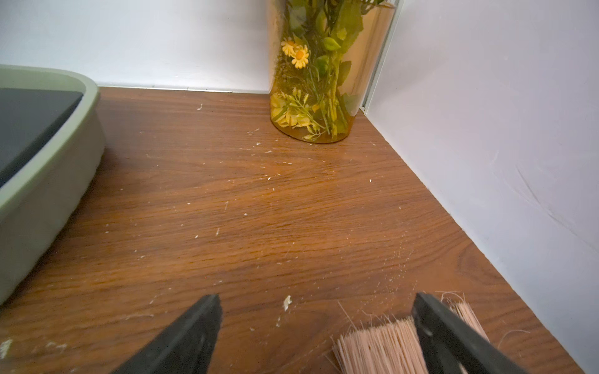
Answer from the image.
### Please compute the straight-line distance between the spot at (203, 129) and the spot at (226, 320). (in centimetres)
25.6

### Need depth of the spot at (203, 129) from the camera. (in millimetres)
317

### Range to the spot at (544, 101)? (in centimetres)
20.5

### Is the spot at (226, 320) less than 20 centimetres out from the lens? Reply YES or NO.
YES

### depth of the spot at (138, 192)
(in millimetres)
217

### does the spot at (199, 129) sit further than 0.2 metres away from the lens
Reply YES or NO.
YES

